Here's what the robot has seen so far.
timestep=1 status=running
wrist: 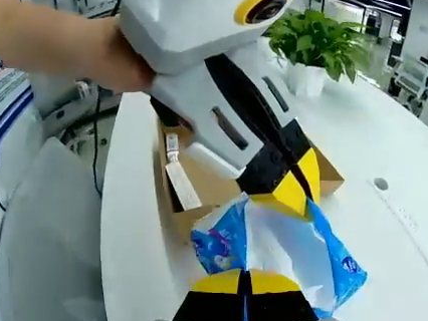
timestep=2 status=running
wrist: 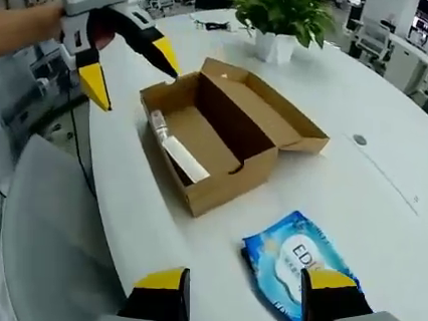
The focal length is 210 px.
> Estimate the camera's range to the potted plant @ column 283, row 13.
about 20.0 inches
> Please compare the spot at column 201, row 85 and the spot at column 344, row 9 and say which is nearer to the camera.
the spot at column 201, row 85
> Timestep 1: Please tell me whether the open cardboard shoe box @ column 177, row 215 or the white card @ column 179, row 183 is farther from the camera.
the white card
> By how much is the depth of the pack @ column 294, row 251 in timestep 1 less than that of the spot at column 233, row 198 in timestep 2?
9.5 inches
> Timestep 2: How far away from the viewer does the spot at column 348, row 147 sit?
about 16.9 inches
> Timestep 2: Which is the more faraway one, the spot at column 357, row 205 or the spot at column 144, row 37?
the spot at column 357, row 205
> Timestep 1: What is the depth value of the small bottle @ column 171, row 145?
about 18.4 inches
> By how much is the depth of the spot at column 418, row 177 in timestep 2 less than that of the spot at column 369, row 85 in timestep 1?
18.4 inches
